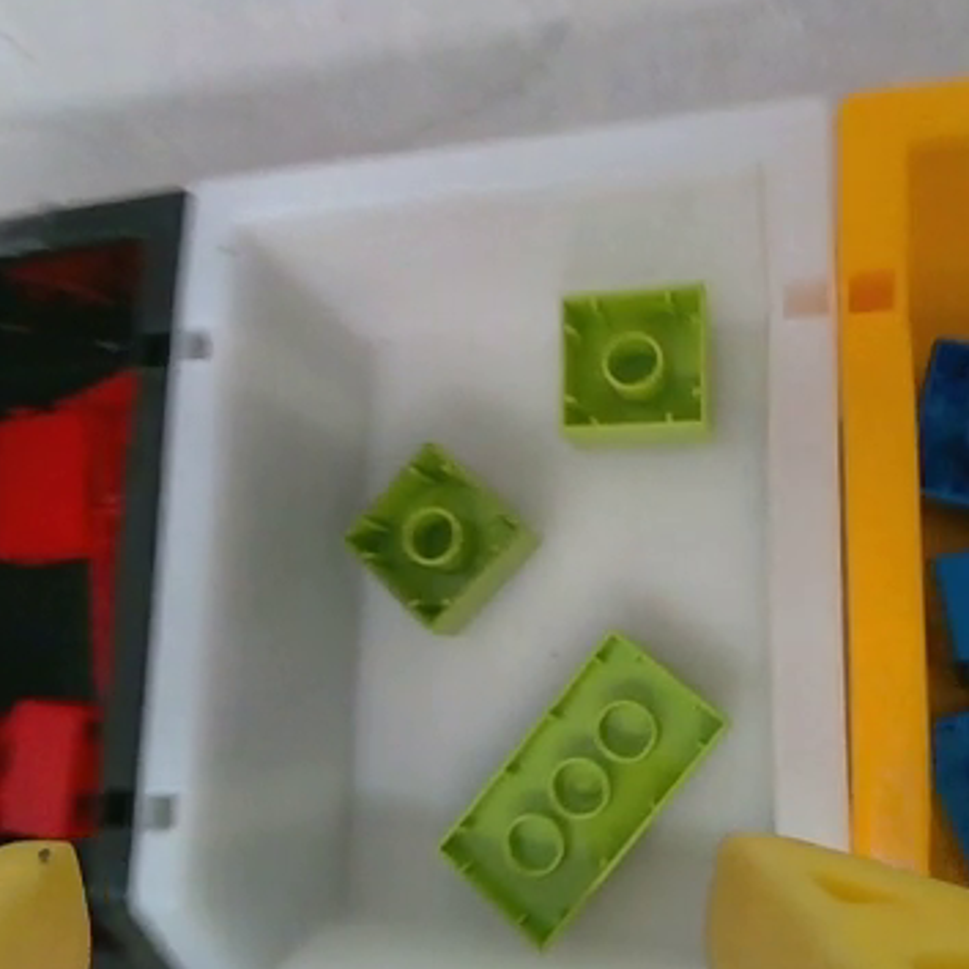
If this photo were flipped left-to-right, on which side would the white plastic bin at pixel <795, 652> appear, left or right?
left

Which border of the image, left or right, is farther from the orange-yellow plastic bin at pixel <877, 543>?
left

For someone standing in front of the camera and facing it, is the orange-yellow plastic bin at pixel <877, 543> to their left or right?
left

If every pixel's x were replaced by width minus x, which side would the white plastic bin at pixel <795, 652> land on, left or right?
left

